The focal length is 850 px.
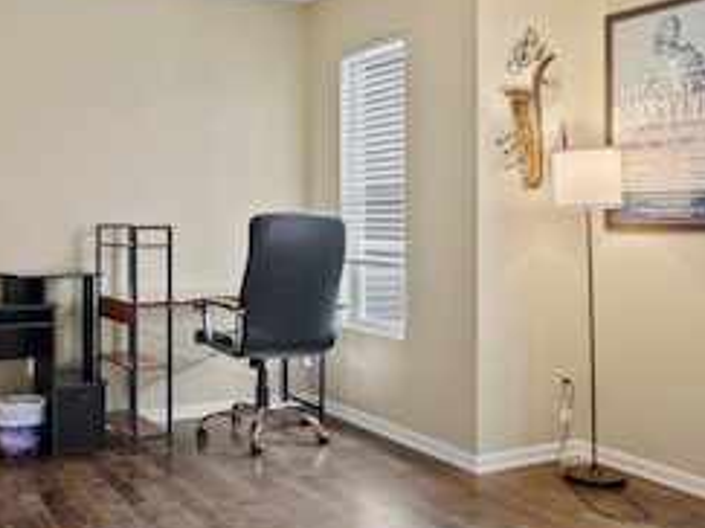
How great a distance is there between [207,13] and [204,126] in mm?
698

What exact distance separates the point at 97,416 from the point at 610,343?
2.61 metres

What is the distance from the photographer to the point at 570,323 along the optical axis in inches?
178

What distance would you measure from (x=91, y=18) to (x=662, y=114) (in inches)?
120

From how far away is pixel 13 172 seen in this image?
4503 mm

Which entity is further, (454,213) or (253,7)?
(253,7)

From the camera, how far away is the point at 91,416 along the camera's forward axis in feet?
14.3

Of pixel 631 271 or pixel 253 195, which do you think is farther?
pixel 253 195

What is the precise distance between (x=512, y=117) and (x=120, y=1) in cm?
234

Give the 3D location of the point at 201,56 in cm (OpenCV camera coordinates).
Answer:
(-94, -127, 510)

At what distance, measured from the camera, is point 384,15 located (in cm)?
482

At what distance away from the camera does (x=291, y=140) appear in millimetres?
5497

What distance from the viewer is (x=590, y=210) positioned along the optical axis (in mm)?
4459

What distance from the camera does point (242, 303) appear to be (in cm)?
442

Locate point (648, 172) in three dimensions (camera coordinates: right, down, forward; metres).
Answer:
(1.35, -0.44, 4.17)

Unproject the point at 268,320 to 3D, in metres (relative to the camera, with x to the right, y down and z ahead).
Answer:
(-0.46, 0.29, 4.49)

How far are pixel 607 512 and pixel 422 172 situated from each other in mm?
1841

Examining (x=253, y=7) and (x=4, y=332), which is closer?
(x=4, y=332)

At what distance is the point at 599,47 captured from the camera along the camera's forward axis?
4402 millimetres

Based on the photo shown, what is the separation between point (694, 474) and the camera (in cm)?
404

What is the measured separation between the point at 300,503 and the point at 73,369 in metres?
1.71
